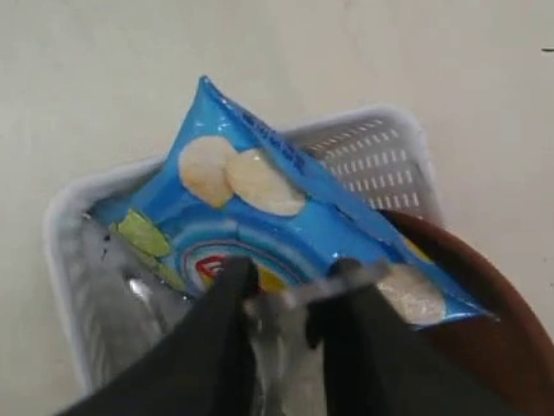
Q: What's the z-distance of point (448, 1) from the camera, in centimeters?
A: 36cm
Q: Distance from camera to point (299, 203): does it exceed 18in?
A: no
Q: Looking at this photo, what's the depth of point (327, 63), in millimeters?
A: 338mm
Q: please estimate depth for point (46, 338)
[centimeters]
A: 30cm
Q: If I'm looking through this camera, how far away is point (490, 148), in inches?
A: 15in
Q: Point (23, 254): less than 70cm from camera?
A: yes
